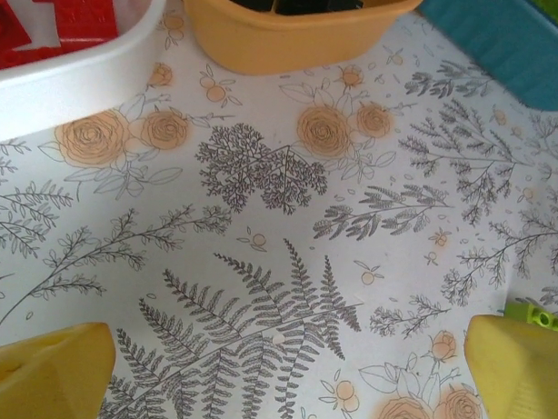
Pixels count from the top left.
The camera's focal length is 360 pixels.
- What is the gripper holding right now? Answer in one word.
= Nothing
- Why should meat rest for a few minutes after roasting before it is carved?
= Resting lets the juices settle back through the meat so that less runs out when it is cut.
- So how far is pixel 417,77 from the teal container seen at 498,34 (inches)?
= 2.5
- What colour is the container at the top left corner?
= The container at the top left is white.
- How much further away from here is pixel 417,77 than pixel 142,356 (inches)?
= 3.9
- Who is nearer to the camera, pixel 430,323 or the teal container seen at 498,34?
= pixel 430,323
- Figure out whether pixel 224,187 or pixel 124,287 is nearer the camera.
= pixel 124,287
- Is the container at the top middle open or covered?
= Open
